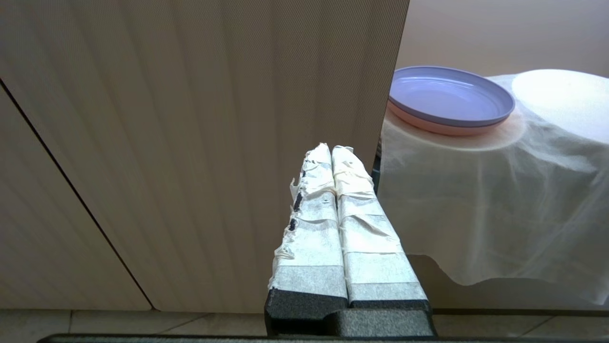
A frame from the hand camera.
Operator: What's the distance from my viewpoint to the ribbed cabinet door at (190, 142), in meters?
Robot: 0.358 meters
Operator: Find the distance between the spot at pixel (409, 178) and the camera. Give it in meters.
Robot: 0.424 meters
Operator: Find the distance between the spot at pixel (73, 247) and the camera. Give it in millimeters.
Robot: 502 millimeters
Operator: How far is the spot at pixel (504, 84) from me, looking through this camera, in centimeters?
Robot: 56.1 centimeters
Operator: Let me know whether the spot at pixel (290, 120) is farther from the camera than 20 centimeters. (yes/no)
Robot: yes
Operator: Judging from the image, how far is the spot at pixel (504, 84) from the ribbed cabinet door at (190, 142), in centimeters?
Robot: 55.2 centimeters
